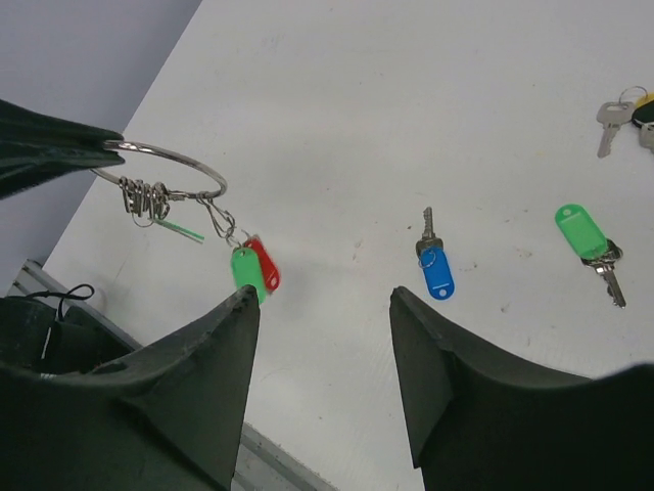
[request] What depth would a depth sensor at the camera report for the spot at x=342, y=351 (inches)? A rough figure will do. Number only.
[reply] 14
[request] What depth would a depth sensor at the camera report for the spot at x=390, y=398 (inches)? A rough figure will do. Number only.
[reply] 13
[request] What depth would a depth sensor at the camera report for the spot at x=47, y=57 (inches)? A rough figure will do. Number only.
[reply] 26
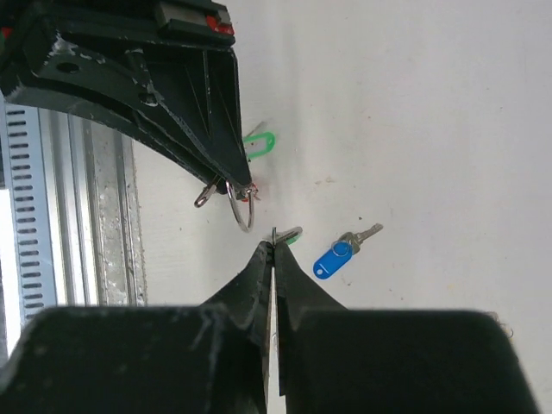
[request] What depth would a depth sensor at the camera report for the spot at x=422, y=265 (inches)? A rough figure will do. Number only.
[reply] 15
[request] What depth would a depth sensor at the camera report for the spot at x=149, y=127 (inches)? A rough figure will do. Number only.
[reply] 7
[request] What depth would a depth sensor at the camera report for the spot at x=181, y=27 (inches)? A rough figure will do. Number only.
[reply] 6
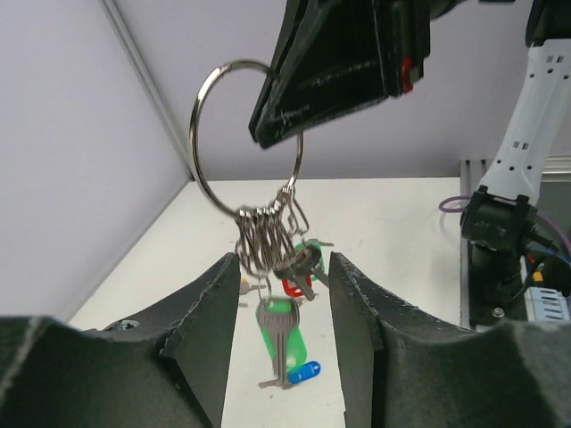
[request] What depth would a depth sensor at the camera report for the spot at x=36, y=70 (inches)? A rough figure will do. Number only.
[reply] 26
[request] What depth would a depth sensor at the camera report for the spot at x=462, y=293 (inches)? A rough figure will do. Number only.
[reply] 20
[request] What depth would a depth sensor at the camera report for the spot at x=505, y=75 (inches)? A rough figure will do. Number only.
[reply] 24
